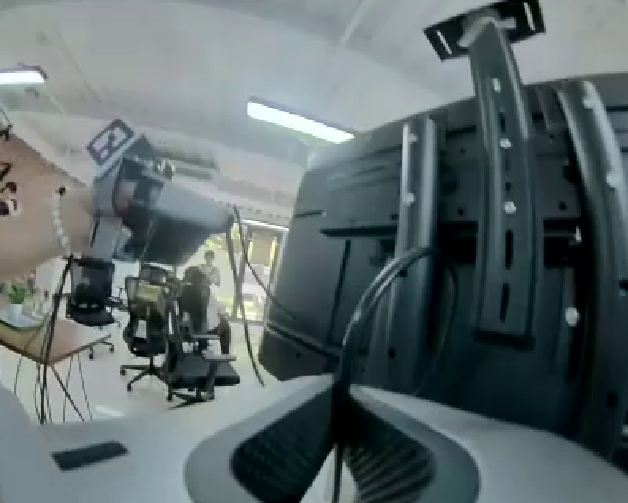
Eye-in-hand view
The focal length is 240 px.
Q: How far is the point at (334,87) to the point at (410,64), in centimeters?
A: 69.7 centimeters
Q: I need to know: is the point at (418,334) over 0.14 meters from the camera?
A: yes
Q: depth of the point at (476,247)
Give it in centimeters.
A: 27.7 centimeters
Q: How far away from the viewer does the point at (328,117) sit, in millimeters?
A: 2335 millimeters
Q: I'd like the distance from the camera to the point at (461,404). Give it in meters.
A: 0.253 meters
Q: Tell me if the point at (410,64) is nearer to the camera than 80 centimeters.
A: no
